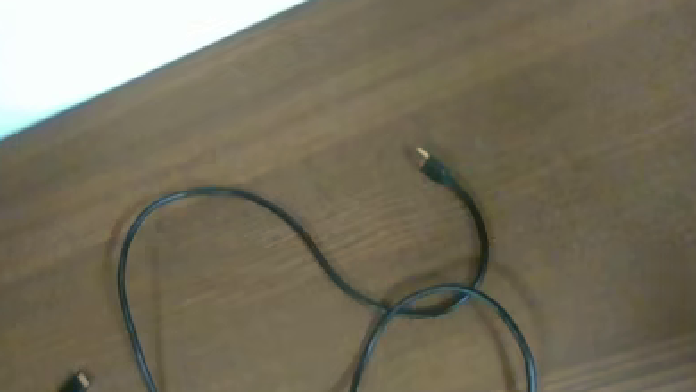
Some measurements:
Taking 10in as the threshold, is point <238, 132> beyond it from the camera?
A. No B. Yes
B. Yes
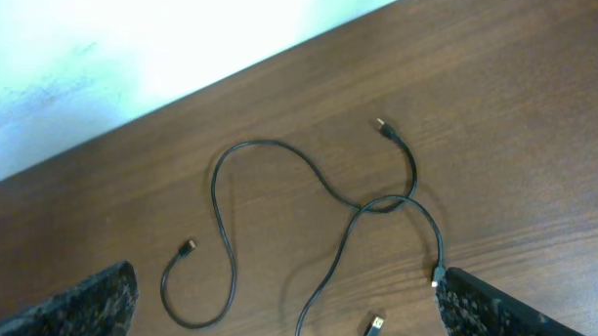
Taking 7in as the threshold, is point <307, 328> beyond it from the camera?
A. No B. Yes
B. Yes
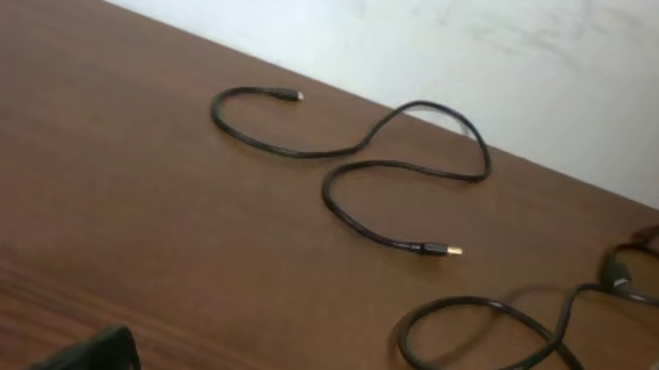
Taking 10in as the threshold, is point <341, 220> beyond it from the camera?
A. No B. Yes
B. Yes
